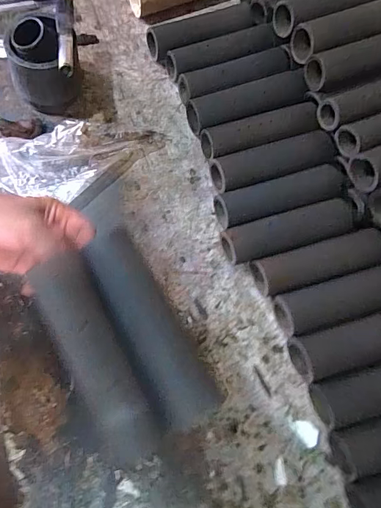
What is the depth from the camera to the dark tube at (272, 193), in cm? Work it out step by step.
Edge pixels: (216, 215), (345, 177)
Physical size across the view ≈ 20.3 cm
Size in the image = √((345 - 216)² + (215 - 177)²) = 134 px
Focal length ≈ 370 px
Distance from the camera = focal length × physical size / size in the image = 370 × 20.3 / 134 = 56.1 cm
